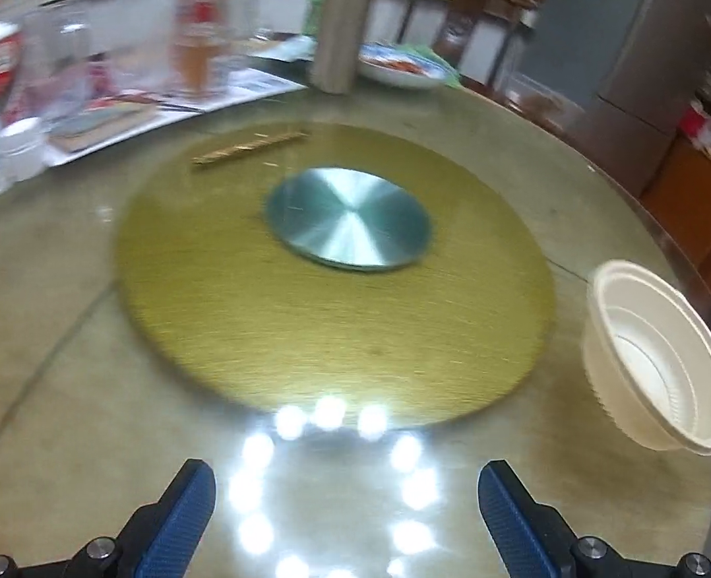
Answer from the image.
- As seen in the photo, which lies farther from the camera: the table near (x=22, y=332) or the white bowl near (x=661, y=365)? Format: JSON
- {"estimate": "white bowl"}
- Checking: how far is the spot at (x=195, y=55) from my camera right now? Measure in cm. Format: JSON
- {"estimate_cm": 35}
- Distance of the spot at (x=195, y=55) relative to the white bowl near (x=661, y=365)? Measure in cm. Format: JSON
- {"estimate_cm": 51}
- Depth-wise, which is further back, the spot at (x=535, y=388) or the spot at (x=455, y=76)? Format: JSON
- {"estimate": "spot at (x=455, y=76)"}
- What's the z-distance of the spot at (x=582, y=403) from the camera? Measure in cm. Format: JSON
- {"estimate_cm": 25}
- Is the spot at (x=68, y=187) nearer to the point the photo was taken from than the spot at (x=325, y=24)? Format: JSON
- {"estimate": true}
